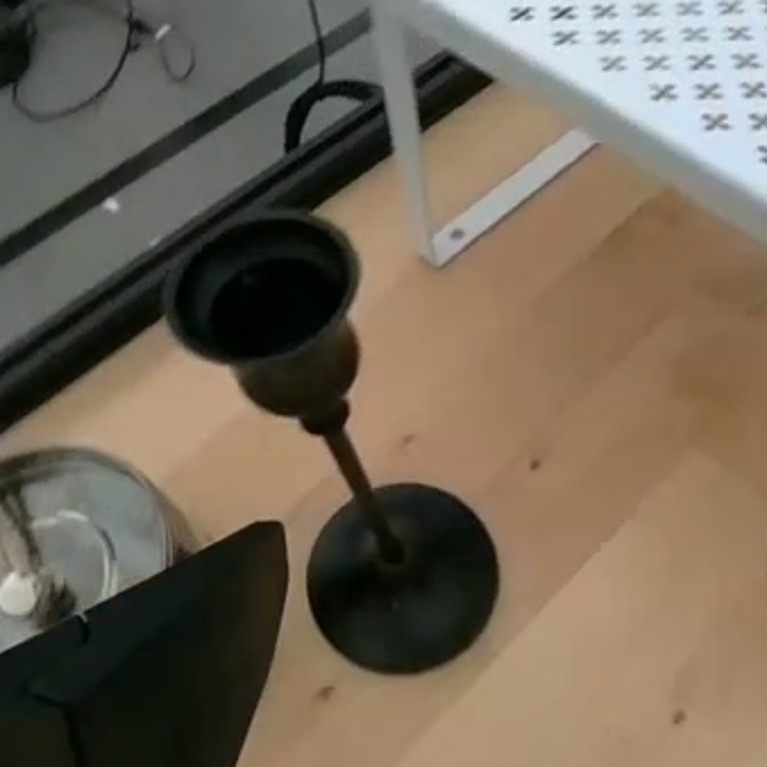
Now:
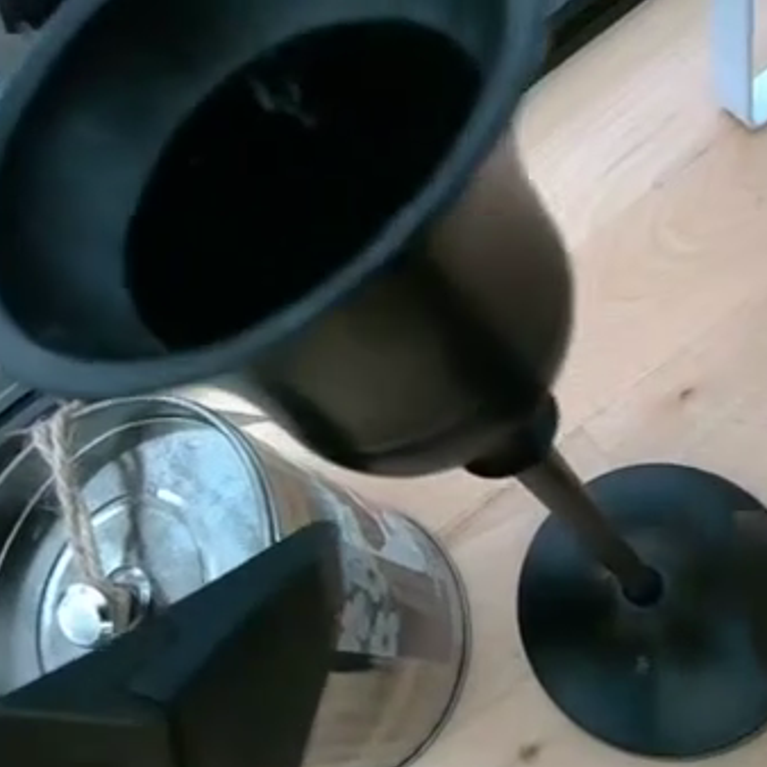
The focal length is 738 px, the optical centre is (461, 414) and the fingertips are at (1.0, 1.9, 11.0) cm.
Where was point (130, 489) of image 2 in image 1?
[26, 515]
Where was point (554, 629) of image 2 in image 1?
[335, 603]
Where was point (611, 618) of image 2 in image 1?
[376, 580]
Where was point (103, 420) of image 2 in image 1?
[5, 467]
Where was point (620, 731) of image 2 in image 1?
[384, 660]
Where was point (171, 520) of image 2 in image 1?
[74, 530]
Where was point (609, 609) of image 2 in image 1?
[374, 575]
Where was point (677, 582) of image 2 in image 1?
[413, 556]
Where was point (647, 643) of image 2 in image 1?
[398, 591]
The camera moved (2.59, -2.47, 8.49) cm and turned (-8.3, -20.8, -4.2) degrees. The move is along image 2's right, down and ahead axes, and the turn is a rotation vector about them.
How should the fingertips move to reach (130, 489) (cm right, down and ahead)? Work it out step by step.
In image 1: (26, 515)
Lens distortion: small
Without the rotation = (26, 515) rotated by (8.3, 20.8, 4.2) degrees = (335, 382)
Disparity in x = 335 - 130 = 205 px
Pixels from centre = 335 - 461 = -126 px
Depth = (focal length · move right - pixels from centre · move ahead) / disparity = (738 · 2.59 - (-126) · 8.49) / 205 = (1911.42 - (-1069.74)) / 205 = 2981.16 / 205 = 14.5 cm
Right of the camera = (x - centre x) · depth / focal length = (130 - 461) · 14.5 / 738 = -6.5 cm
Down from the camera = (y - centre y) · depth / focal length = (489 - 414) · 14.5 / 738 = 1.5 cm
From the fingertips = (right, down, depth) - fingertips = (-6.5, 1.5, 14.5) - (1.0, 1.9, 11.0) = (-7.5, -0.4, 3.5) cm
If I closed now, would that point be between the fingertips? no
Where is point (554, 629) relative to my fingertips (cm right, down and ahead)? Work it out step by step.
In image 1: (335, 603)
Lens distortion: small
Without the rotation = (335, 603) rotated by (8.3, 20.8, 4.2) degrees = (597, 492)
Disparity in y = 492 - 629 = -137 px
Pixels from centre = 492 - 414 = 78 px
Depth = (focal length · move down - pixels from centre · move ahead) / disparity = (738 · (-2.47) - 78 · 8.49) / (-137) = (-1822.86 - 662.22) / (-137) = -2485.08 / (-137) = 18.1 cm
Right of the camera = (x - centre x) · depth / focal length = (554 - 461) · 18.1 / 738 = 2.3 cm
Down from the camera = (y - centre y) · depth / focal length = (629 - 414) · 18.1 / 738 = 5.3 cm
From the fingertips = (right, down, depth) - fingertips = (2.3, 5.3, 18.1) - (1.0, 1.9, 11.0) = (1.3, 3.4, 7.1) cm
If I closed now, would that point be between the fingertips? no
